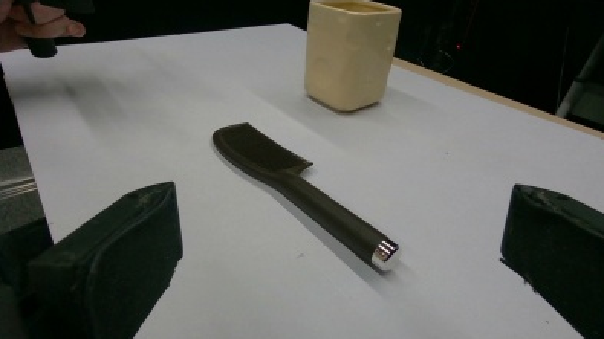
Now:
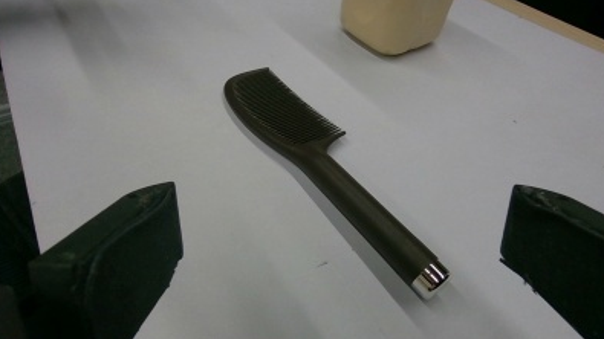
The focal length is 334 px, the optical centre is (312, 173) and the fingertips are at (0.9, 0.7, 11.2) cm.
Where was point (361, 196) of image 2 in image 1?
[327, 201]
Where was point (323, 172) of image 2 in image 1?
[296, 188]
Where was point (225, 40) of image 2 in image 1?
[211, 104]
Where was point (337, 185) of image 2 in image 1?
[308, 196]
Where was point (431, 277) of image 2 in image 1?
[384, 250]
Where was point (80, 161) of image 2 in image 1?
[90, 191]
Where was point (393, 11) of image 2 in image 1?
[344, 77]
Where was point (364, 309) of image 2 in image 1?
[335, 284]
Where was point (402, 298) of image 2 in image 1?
[365, 275]
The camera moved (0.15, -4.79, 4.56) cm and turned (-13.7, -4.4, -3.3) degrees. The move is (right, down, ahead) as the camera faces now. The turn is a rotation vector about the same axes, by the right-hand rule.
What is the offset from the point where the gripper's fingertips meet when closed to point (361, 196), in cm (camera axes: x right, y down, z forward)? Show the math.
In image 1: (327, 201)
Lens distortion: small
Without the rotation = (327, 201) rotated by (13.7, 4.4, 3.3) degrees = (354, 122)
Shift in y = 122 - 196 = -74 px
Pixels from centre = 122 - 173 = -51 px
Depth = (focal length * move down - pixels from centre * move ahead) / shift = (334 * (-4.79) - (-51) * 4.56) / (-74) = (-1599.86 - (-232.56)) / (-74) = -1367.3 / (-74) = 18.5 cm
Right of the camera = (x - centre x) * depth / focal length = (361 - 312) * 18.5 / 334 = 2.7 cm
Down from the camera = (y - centre y) * depth / focal length = (196 - 173) * 18.5 / 334 = 1.3 cm
Offset = (right, down, depth) - fingertips = (2.7, 1.3, 18.5) - (0.9, 0.7, 11.2) = (1.8, 0.6, 7.3) cm
Would the fingertips close on that exact spot? no
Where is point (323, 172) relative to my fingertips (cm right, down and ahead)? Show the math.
In image 1: (296, 188)
Lens distortion: small
Without the rotation = (296, 188) rotated by (13.7, 4.4, 3.3) degrees = (323, 107)
Shift in y = 107 - 172 = -65 px
Pixels from centre = 107 - 173 = -66 px
Depth = (focal length * move down - pixels from centre * move ahead) / shift = (334 * (-4.79) - (-66) * 4.56) / (-65) = (-1599.86 - (-300.96)) / (-65) = -1298.9 / (-65) = 20.0 cm
Right of the camera = (x - centre x) * depth / focal length = (323 - 312) * 20.0 / 334 = 0.7 cm
Down from the camera = (y - centre y) * depth / focal length = (172 - 173) * 20.0 / 334 = -0.1 cm
Offset = (right, down, depth) - fingertips = (0.7, -0.1, 20.0) - (0.9, 0.7, 11.2) = (-0.2, -0.8, 8.8) cm
Would the fingertips close on that exact spot? no
